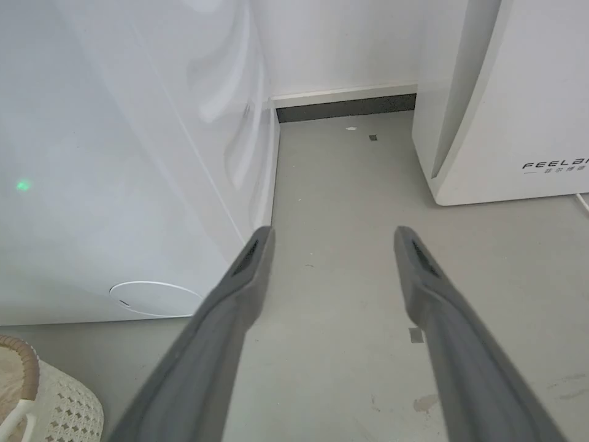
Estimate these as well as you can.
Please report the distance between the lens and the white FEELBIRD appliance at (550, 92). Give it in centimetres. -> 31.6
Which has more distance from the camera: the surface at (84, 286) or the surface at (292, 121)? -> surface at (292, 121)
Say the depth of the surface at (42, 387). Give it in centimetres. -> 30.3
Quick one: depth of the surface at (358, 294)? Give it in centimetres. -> 45.0
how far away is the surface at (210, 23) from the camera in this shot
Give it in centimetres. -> 34.6
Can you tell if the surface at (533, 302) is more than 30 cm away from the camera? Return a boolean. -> true
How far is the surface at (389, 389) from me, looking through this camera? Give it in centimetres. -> 36.4
